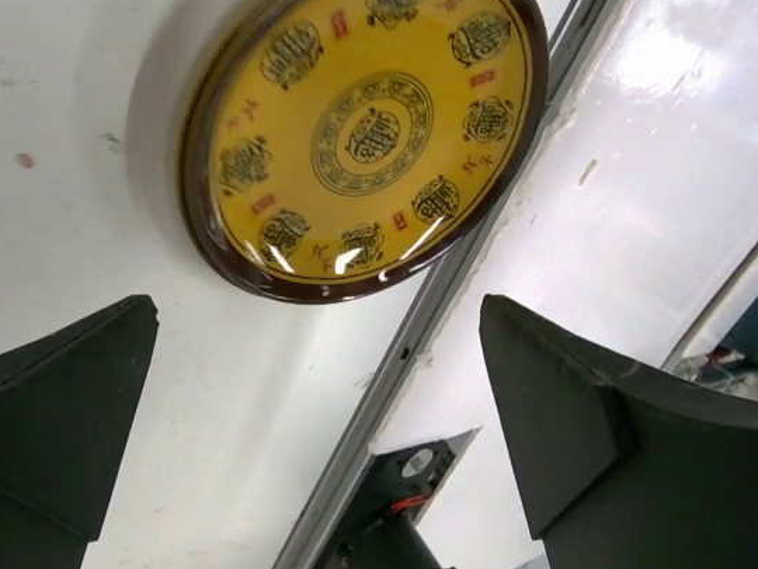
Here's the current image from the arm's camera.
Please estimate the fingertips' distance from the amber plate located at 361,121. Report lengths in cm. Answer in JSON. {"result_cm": 9.0}
